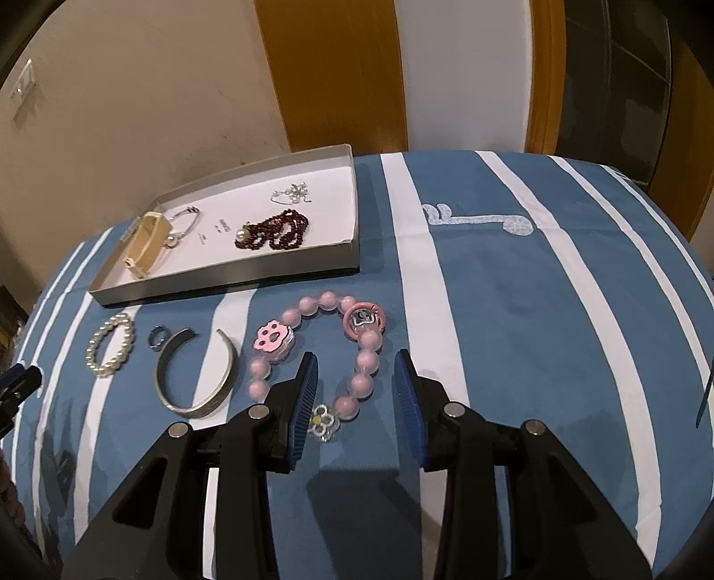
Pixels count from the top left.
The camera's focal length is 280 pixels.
1. the depth at the spot at column 259, row 416, in millimetres?
Approx. 74 mm
2. So how far away from us is the spot at column 217, row 282 in this picture, in millimetres?
Approx. 191 mm
3. Measured from the camera, is the spot at column 186, row 313 farther than the spot at column 530, row 328? Answer yes or no.
Yes
4. How far apart, point to point, are the spot at column 253, row 228 and the spot at column 217, row 282, in millimetres?
Approx. 65 mm
5. which one closer to camera, the spot at column 231, row 386 or the spot at column 270, row 65?
The spot at column 231, row 386
6. How distant is the spot at column 259, row 416 from the spot at column 270, row 65, in millimetres?
Approx. 369 mm
